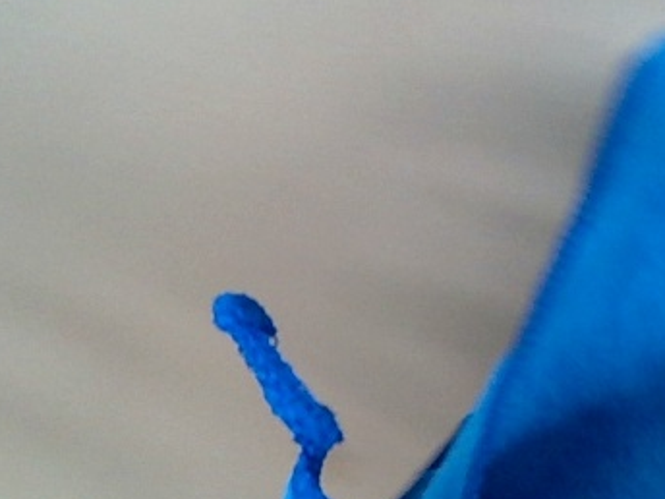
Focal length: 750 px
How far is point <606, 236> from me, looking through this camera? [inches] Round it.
In this image, the depth of point <606, 236> is roughly 10 in.
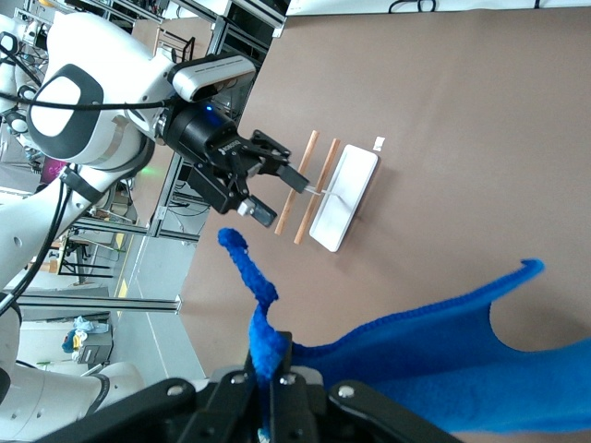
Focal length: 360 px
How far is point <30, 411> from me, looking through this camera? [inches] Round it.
In this image, the depth of point <30, 411> is roughly 18 in.
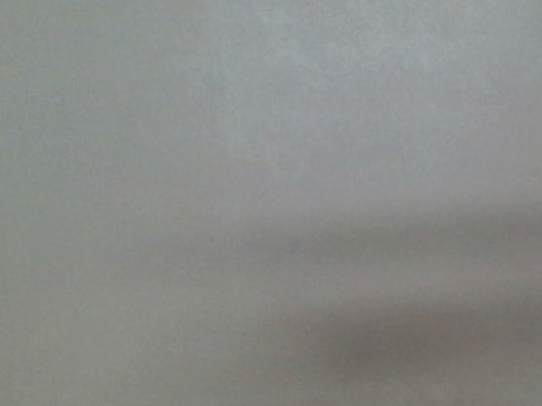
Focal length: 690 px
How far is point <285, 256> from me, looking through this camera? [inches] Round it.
In this image, the depth of point <285, 256> is roughly 22 in.
